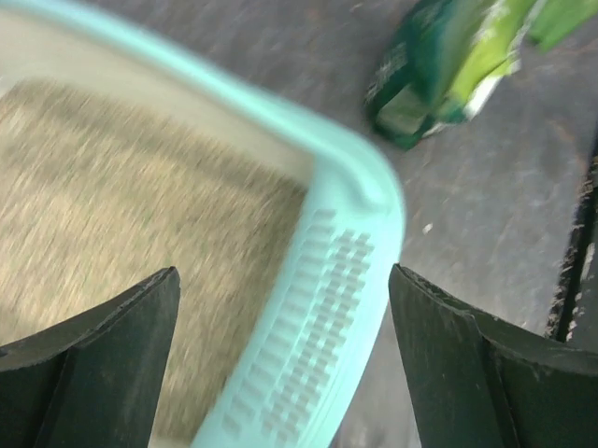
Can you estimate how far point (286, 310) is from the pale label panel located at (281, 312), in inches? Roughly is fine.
I can't tell, because I don't see any pale label panel.
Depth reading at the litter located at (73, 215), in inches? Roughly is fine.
16 in
